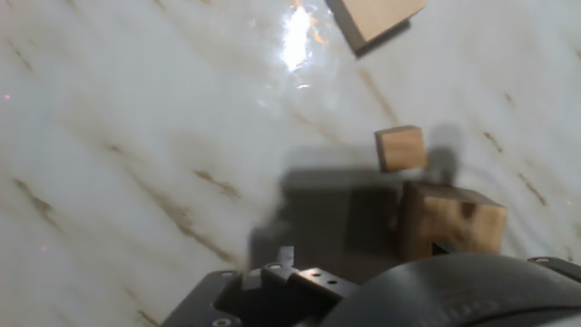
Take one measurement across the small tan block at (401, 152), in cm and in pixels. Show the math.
Physical size ~ 3.3 cm
Edges: (397, 127), (404, 169)
Apparent size = sqrt((404 - 397)**2 + (169 - 127)**2) = 43 px
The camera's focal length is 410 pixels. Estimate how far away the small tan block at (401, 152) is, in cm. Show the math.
Depth = focal length * physical size / apparent size = 410 * 3.3 / 43 = 31.5 cm
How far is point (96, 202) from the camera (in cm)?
34.3
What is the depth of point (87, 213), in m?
0.344
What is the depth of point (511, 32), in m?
0.324
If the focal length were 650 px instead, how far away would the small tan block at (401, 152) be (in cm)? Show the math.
Depth = focal length * physical size / apparent size = 650 * 3.3 / 43 = 49.9 cm
